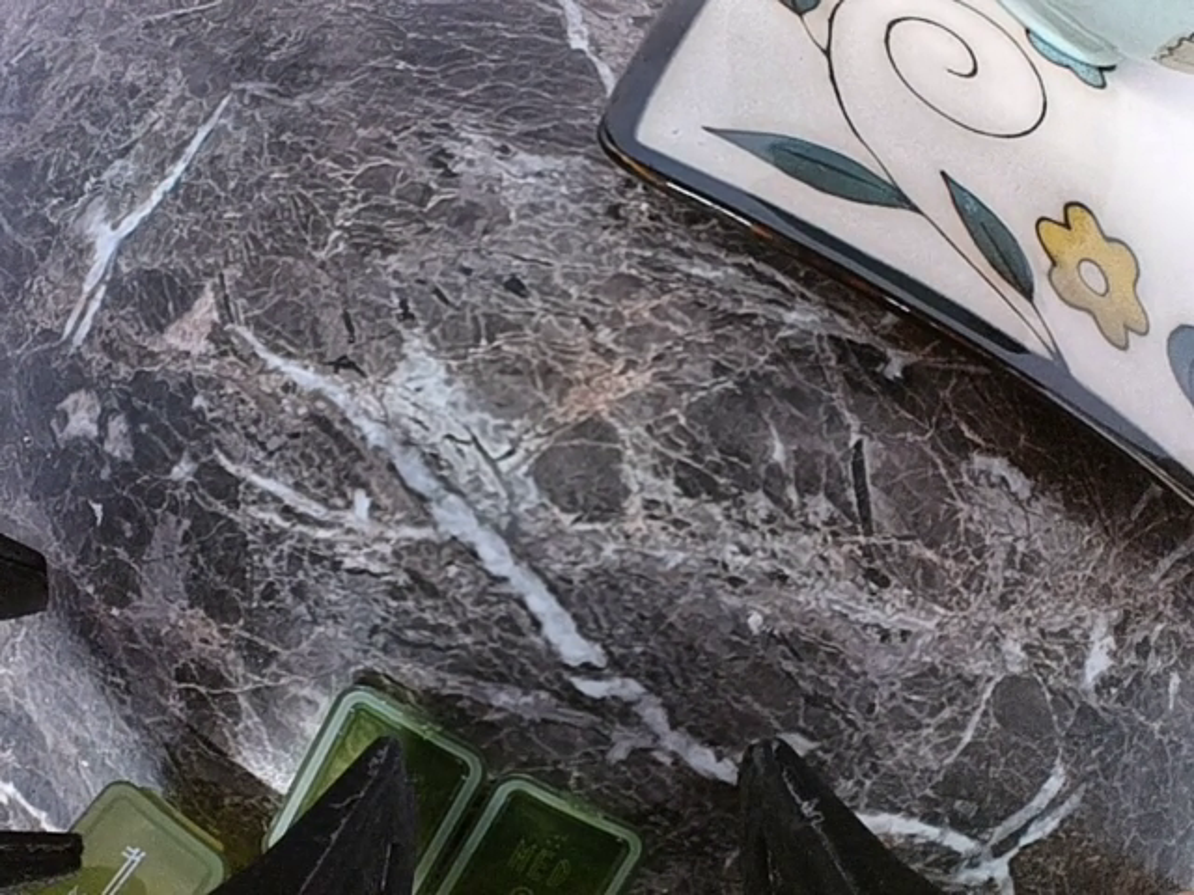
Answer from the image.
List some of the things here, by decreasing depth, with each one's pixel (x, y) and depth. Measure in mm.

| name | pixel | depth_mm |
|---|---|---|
| white floral tray | [1034, 204] | 103 |
| green plastic container | [444, 772] | 98 |
| green plastic container | [528, 838] | 96 |
| green plastic container | [135, 843] | 76 |

